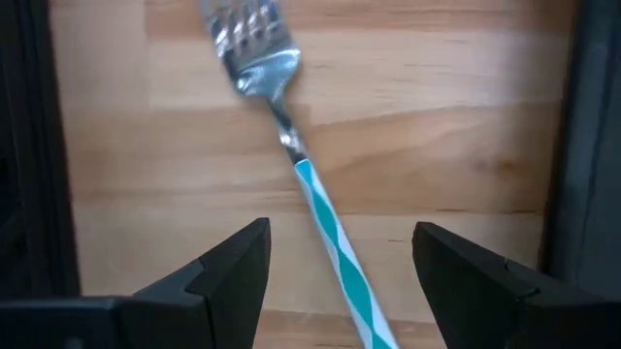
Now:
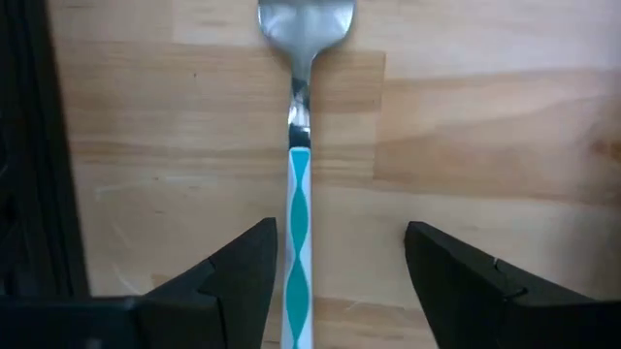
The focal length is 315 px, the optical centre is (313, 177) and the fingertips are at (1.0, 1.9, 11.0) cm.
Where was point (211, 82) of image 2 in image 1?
[189, 135]
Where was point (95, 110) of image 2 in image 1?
[93, 163]
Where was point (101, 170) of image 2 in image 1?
[98, 212]
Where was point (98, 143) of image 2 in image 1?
[96, 190]
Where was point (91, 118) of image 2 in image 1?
[91, 169]
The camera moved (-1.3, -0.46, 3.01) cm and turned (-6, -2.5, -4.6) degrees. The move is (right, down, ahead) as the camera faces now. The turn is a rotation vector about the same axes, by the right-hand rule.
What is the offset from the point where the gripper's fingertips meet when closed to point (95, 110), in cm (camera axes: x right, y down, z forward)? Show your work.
Match in image 1: (93, 163)
Lens distortion: small
With the camera's turn undone = (93, 163) rotated by (6, 2.5, 4.6) degrees = (113, 114)
Parallax in x = 113 - 95 = 18 px
Pixels from centre = 113 - 313 = -200 px
Depth = (focal length * move right - pixels from centre * move ahead) / parallax = (315 * (-1.3) - (-200) * 3.01) / 18 = (-409.5 - (-602)) / 18 = 192.5 / 18 = 10.7 cm
Right of the camera = (x - centre x) * depth / focal length = (95 - 313) * 10.7 / 315 = -7.4 cm
Down from the camera = (y - centre y) * depth / focal length = (110 - 177) * 10.7 / 315 = -2.3 cm
From the fingertips = (right, down, depth) - fingertips = (-7.4, -2.3, 10.7) - (1.0, 1.9, 11.0) = (-8.4, -4.2, -0.3) cm
Between the fingers? no
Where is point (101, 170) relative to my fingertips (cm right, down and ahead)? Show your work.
Match in image 1: (98, 212)
Lens distortion: small
With the camera's turn undone = (98, 212) rotated by (6, 2.5, 4.6) degrees = (117, 162)
Parallax in x = 117 - 101 = 16 px
Pixels from centre = 117 - 313 = -196 px
Depth = (focal length * move right - pixels from centre * move ahead) / parallax = (315 * (-1.3) - (-196) * 3.01) / 16 = (-409.5 - (-589.96)) / 16 = 180.46 / 16 = 11.3 cm
Right of the camera = (x - centre x) * depth / focal length = (101 - 313) * 11.3 / 315 = -7.6 cm
Down from the camera = (y - centre y) * depth / focal length = (170 - 177) * 11.3 / 315 = -0.3 cm
From the fingertips = (right, down, depth) - fingertips = (-7.6, -0.3, 11.3) - (1.0, 1.9, 11.0) = (-8.6, -2.2, 0.3) cm
Between the fingers? no
